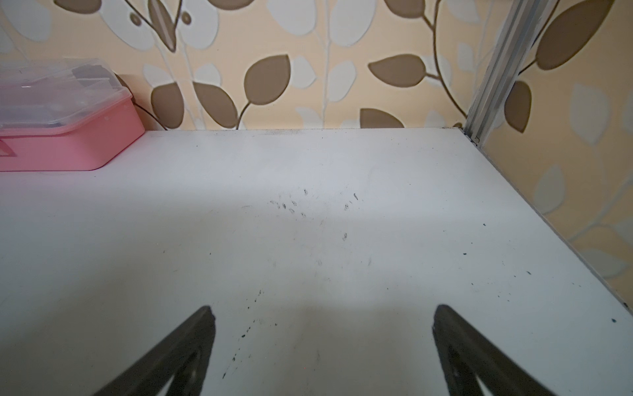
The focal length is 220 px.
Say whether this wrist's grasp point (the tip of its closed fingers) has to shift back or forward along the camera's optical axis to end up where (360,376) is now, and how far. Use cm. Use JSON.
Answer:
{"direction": "forward", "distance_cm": 6.9}

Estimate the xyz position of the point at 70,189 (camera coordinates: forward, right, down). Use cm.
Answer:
(33.7, -37.9, -0.8)

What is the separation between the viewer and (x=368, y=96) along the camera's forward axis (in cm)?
47.0

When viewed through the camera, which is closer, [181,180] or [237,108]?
[181,180]

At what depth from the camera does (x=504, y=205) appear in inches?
11.49

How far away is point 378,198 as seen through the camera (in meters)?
0.31

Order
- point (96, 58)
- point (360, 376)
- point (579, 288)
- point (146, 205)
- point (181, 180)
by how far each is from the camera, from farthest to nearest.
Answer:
point (96, 58), point (181, 180), point (146, 205), point (579, 288), point (360, 376)

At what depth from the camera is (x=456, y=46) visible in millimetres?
410

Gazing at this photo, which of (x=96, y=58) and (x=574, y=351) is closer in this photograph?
(x=574, y=351)

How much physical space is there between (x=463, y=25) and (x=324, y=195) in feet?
1.24

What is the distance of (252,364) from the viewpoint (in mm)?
170

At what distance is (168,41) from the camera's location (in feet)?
1.31

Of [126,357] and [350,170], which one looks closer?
[126,357]

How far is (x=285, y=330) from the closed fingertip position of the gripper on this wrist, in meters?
0.11

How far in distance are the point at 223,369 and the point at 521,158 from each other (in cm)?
46.8

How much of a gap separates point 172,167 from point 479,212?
0.47 m

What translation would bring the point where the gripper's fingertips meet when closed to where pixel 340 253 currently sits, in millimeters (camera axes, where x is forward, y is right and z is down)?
(145, 22, 8)

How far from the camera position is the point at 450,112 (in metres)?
0.48

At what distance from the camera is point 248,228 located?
27.1 cm

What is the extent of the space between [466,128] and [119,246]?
1.965 ft

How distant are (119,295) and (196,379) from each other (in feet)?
0.64

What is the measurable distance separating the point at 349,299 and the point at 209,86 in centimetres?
45.9

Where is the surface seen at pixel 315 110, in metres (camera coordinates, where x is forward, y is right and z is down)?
(0.480, -0.009, -0.172)

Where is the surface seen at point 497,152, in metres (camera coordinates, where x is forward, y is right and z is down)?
(0.394, 0.316, -0.070)

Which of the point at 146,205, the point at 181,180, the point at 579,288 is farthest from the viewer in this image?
the point at 181,180

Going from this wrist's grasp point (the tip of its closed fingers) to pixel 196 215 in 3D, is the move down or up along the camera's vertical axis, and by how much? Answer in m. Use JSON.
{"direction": "up", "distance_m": 0.026}

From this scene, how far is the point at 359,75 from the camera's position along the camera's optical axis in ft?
1.46
